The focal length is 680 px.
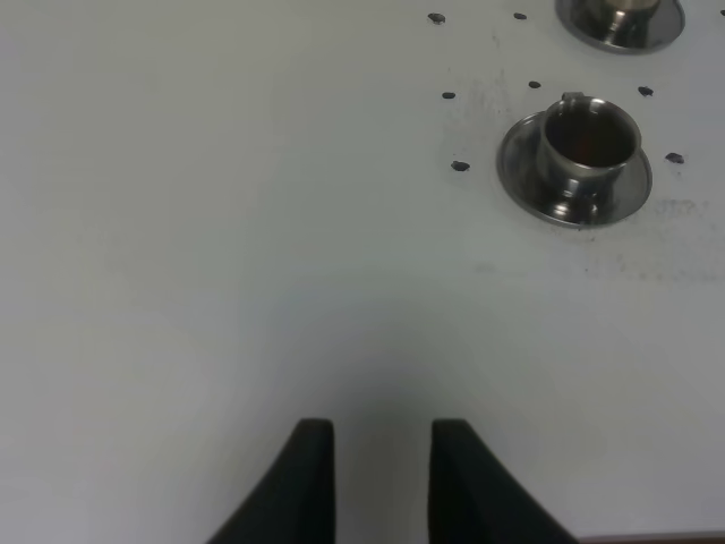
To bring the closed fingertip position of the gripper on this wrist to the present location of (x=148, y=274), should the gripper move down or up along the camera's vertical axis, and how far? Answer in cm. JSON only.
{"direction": "up", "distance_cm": 3.1}

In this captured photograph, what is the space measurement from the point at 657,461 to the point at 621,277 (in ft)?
0.34

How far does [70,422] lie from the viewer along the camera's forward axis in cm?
31.7

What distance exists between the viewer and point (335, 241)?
382 millimetres

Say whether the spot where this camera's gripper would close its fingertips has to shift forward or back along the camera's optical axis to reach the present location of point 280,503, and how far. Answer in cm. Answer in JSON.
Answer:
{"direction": "back", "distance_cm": 3.4}

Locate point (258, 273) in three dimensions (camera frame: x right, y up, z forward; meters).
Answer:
(-0.059, 0.001, 0.368)

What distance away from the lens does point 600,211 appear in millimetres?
395

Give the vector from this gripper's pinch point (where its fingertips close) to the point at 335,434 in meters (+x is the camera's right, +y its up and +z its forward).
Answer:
(-0.019, -0.044, 0.196)

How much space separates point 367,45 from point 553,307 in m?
0.23

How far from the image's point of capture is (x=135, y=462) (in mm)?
308

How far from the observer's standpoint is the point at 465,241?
38.7 centimetres

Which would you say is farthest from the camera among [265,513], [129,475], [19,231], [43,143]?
[43,143]

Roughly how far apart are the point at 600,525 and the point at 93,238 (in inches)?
11.45

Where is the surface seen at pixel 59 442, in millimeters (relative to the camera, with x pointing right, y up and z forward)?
(-139, -75, 312)

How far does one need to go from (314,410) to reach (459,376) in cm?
7.3

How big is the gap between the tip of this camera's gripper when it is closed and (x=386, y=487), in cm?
19.4

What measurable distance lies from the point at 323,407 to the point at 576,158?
0.636 ft

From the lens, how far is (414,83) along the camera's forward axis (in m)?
0.46

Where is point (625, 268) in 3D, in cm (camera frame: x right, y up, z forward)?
(14.2, 0.4, 38.1)

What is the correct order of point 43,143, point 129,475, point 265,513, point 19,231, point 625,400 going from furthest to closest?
point 43,143
point 19,231
point 625,400
point 129,475
point 265,513

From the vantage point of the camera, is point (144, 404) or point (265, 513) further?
point (144, 404)

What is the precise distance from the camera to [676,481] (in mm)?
315

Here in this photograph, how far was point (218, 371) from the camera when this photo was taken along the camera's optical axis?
335 mm

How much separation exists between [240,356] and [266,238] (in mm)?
73

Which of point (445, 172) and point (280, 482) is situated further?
point (445, 172)

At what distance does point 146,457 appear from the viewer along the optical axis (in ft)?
1.02

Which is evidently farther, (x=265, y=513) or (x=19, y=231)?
(x=19, y=231)
